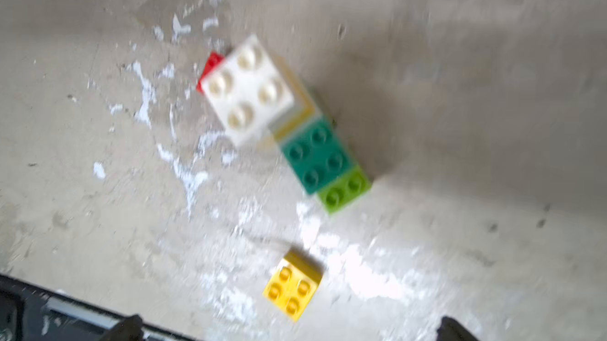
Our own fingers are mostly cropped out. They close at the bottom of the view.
**Question:** Compute the lateral displacement of the yellow brick @ (296, 279) from the center of the fingertips. (in m)
**Answer:** right 0.008 meters

**Question:** Robot self-check: advance 0.06 meters in gripper direction; still short of the yellow brick @ (296, 279)?
a) No
b) Yes
**Answer:** b)

